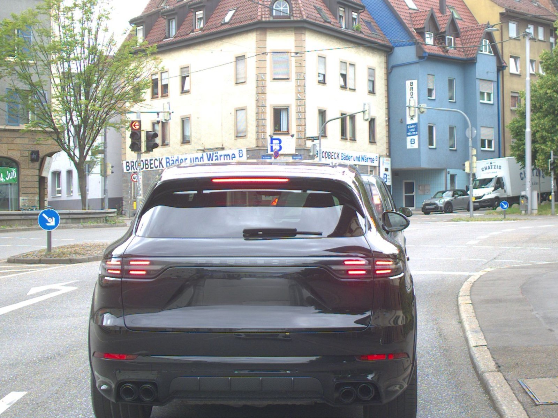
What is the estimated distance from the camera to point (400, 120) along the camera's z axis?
79.8 m

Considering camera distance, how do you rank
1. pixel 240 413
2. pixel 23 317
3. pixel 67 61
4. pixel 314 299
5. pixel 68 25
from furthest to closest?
pixel 68 25, pixel 67 61, pixel 23 317, pixel 240 413, pixel 314 299

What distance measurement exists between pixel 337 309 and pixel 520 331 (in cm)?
507

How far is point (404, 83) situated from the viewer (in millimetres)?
79762

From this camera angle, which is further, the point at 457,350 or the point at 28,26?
the point at 28,26

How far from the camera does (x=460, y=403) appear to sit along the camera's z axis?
27.1 ft

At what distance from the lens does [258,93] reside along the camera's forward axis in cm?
7088

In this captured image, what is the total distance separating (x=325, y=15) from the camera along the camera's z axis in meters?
71.6

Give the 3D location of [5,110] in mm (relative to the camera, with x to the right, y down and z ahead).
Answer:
(-13166, -4698, 57297)

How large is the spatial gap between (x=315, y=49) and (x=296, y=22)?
1.98 metres

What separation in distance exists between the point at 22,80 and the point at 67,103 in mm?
2569

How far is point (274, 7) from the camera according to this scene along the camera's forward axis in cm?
7048

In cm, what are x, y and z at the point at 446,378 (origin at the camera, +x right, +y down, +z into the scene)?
(130, 131, 929)

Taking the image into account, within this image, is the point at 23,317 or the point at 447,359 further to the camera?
the point at 23,317

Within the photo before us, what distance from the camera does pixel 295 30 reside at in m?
70.2

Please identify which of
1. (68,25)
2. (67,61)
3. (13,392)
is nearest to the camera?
(13,392)

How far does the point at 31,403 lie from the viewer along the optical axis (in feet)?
27.2

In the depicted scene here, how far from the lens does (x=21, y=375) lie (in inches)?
367

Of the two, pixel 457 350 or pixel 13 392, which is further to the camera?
pixel 457 350

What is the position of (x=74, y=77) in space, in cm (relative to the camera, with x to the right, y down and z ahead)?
(-897, -574, 5234)

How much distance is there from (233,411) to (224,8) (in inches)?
2734

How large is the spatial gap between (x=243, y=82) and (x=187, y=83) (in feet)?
20.2

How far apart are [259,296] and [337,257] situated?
480 mm
